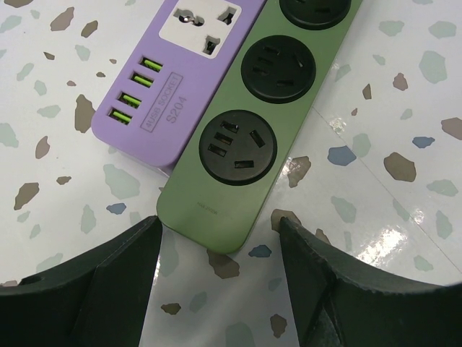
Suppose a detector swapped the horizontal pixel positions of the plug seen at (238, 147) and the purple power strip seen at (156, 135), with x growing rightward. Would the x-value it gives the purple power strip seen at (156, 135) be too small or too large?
too large
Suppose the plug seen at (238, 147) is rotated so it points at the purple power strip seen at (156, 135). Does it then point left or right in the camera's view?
left
